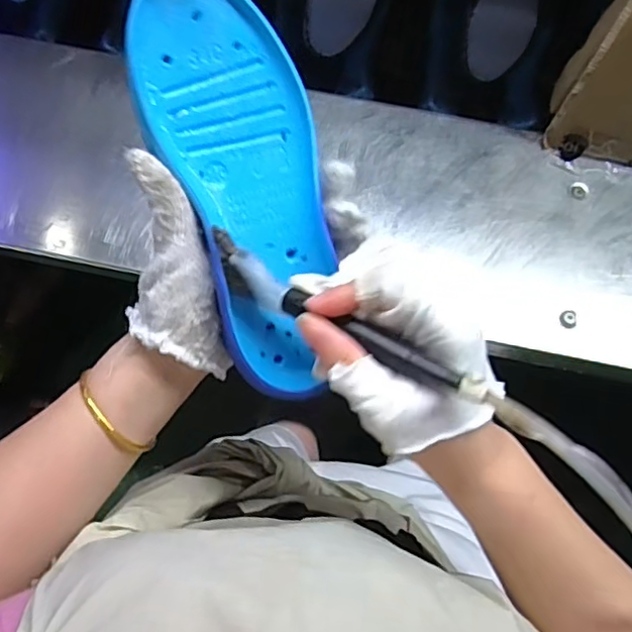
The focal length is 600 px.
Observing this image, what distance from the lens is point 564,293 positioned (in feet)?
1.928

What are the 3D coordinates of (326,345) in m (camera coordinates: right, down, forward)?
(0.005, 0.014, 0.291)

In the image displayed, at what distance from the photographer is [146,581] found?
10.09 inches

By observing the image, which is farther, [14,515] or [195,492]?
[195,492]

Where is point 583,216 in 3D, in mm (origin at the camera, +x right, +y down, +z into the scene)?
(272, -102, 611)

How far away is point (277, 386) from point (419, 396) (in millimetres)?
91

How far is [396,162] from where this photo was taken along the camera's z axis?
61.7 centimetres

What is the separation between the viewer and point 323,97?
64.0 cm

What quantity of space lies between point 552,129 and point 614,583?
1.500ft

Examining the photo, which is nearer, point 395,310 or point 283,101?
point 395,310

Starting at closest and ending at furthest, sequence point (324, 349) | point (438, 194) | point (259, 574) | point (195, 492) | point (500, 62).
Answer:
point (259, 574) < point (324, 349) < point (195, 492) < point (438, 194) < point (500, 62)

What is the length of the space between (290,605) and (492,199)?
47.3 cm

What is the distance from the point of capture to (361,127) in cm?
62.7

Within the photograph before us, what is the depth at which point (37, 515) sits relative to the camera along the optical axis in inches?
13.25

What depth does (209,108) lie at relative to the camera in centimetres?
32.7

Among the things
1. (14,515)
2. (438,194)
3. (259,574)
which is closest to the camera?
(259,574)

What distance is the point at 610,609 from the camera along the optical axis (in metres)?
0.303

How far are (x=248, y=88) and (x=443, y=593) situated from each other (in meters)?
0.275

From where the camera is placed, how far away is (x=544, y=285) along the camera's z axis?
23.28 inches

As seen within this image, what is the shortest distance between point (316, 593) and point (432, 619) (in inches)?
1.96

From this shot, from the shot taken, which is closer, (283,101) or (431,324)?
(431,324)

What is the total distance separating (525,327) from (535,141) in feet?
0.683

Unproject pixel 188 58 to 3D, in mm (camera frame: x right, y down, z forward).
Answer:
(-69, -140, 316)
